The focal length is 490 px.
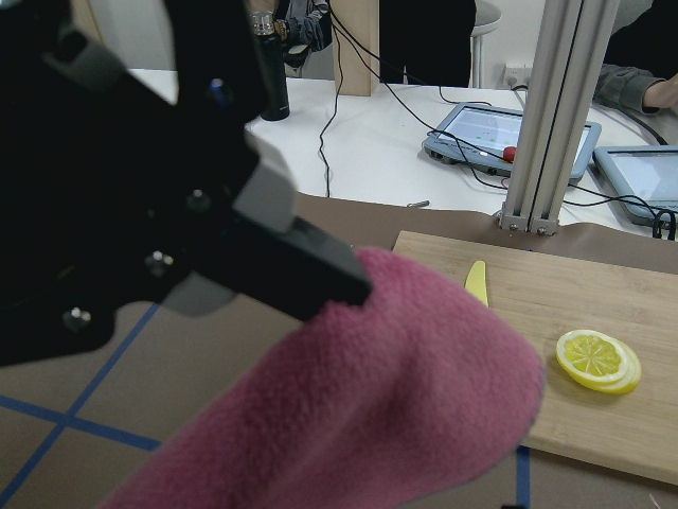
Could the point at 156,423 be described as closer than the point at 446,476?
No

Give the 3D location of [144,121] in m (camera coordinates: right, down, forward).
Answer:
(-0.041, -0.027, 0.102)

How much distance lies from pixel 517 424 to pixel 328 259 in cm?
7.7

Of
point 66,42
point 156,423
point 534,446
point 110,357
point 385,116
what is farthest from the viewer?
point 385,116

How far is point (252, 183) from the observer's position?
11.5 cm

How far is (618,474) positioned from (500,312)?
17.1 cm

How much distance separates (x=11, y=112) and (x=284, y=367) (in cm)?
8.2

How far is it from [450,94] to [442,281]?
1.151m

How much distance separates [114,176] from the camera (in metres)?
0.104

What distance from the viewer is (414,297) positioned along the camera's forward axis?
5.48 inches

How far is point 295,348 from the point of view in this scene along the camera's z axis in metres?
0.130

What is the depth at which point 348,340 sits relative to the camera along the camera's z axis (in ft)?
0.412

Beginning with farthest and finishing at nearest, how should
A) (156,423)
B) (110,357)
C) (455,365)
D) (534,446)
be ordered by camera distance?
(110,357)
(156,423)
(534,446)
(455,365)

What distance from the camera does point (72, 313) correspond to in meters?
0.114

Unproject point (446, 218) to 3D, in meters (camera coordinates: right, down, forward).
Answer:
(0.139, -0.045, 0.643)

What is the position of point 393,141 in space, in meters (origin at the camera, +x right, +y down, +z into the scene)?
(0.112, -0.235, 1.036)

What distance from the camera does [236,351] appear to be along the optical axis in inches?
19.67

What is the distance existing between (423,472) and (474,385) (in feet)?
0.097

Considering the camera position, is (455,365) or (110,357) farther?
(110,357)

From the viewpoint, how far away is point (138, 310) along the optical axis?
55.1cm

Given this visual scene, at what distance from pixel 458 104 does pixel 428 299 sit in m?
1.046

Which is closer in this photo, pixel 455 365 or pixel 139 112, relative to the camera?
pixel 139 112

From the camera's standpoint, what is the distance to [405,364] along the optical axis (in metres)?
0.131
